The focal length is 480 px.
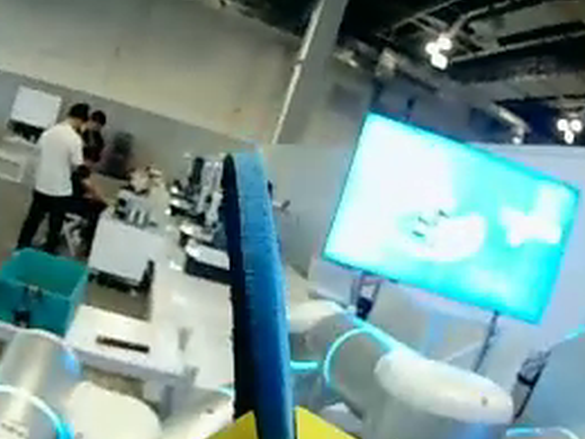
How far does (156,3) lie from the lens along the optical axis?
7.241 m

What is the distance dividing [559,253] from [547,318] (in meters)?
1.348

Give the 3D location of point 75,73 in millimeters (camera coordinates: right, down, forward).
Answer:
(-3642, -2476, 7169)

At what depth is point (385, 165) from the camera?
1.936m

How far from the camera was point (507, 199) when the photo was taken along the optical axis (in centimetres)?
188.6

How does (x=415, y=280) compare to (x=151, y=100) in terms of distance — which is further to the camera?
(x=151, y=100)

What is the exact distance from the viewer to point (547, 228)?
1.869 m

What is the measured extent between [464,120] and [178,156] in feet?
15.550

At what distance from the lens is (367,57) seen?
7452 millimetres

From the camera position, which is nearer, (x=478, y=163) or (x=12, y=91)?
(x=478, y=163)

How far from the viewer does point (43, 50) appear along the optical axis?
23.066 ft

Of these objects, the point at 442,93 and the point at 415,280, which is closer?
the point at 415,280

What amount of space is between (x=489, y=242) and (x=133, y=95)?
22.290 feet

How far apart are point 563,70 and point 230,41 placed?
5262 millimetres

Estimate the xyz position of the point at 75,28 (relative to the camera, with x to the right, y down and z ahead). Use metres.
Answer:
(-3.695, -3.287, 7.082)

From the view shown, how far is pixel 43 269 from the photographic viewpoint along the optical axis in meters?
1.703

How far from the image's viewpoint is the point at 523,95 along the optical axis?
677.4 cm

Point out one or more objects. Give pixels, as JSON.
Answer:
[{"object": "insole", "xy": [262, 352]}]
